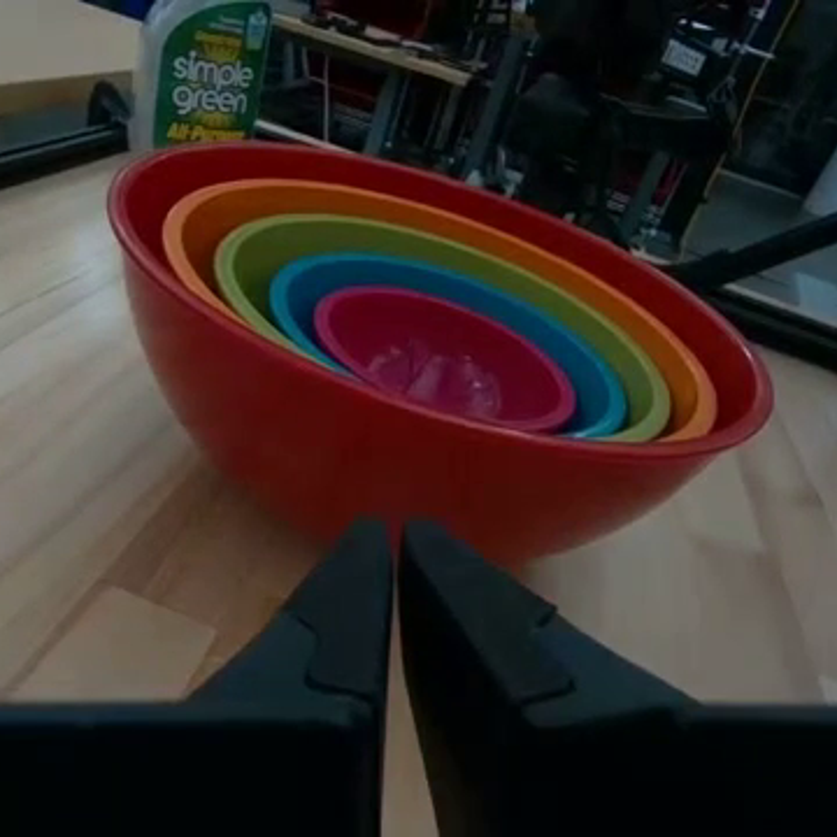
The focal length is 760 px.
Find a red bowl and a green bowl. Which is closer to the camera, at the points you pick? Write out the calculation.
Red bowl: pixel (342, 454), depth ≈ 21.7 cm
Green bowl: pixel (275, 240), depth ≈ 34.5 cm
Compare the depths: 21.7 < 34.5
Closer: red bowl
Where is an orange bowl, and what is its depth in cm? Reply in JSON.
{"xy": [219, 208], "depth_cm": 32.8}
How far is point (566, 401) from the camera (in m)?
0.321
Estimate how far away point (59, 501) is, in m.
0.289
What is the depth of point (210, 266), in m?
0.310
